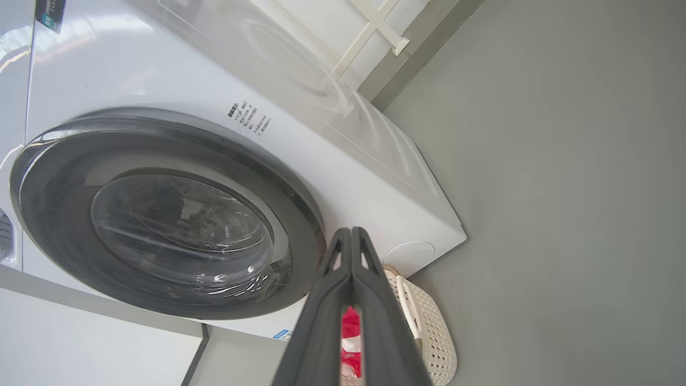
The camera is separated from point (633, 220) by 0.34 meters.
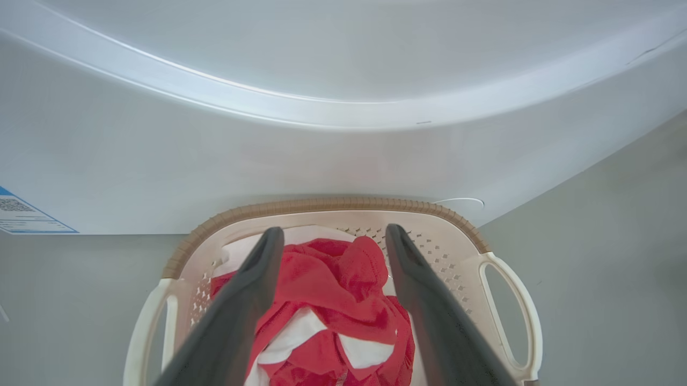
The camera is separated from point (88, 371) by 0.26 meters.
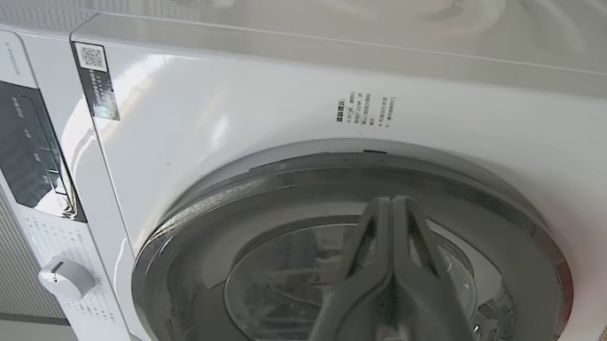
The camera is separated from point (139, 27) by 0.39 meters.
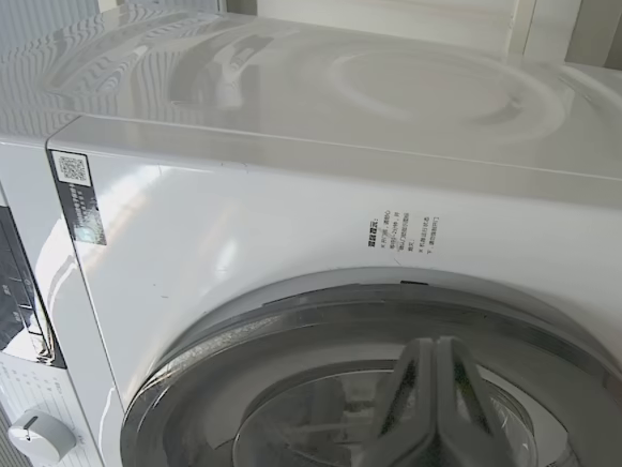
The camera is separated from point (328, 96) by 0.49 meters.
